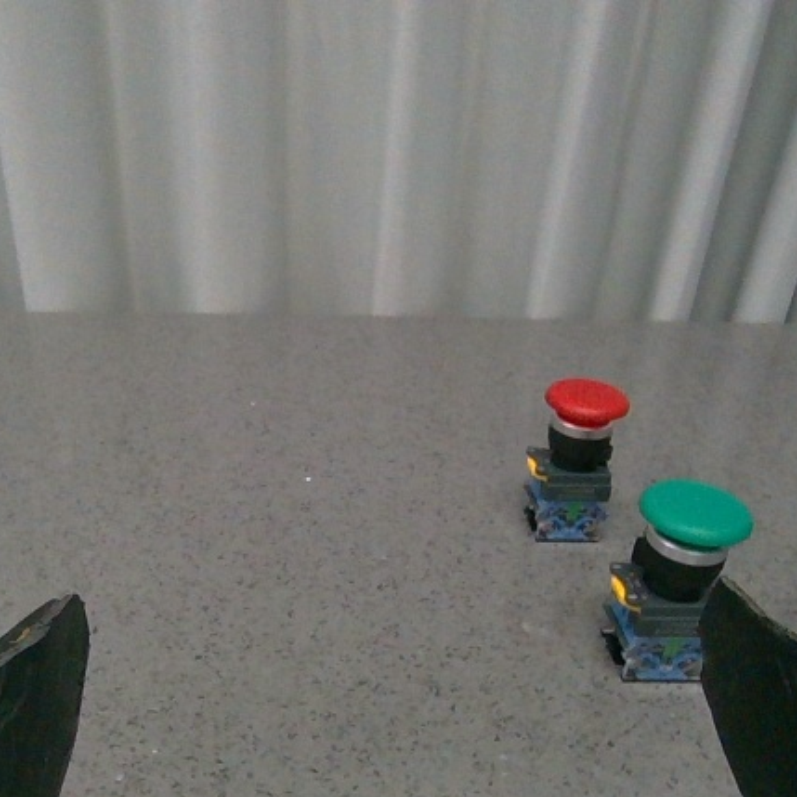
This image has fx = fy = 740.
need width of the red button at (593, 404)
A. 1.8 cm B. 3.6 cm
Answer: B. 3.6 cm
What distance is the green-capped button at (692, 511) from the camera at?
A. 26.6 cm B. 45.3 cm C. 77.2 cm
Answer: A. 26.6 cm
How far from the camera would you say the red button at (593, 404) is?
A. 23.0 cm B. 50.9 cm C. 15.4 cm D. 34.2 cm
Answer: D. 34.2 cm
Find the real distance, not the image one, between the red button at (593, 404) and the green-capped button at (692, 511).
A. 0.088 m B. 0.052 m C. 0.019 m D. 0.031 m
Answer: A. 0.088 m
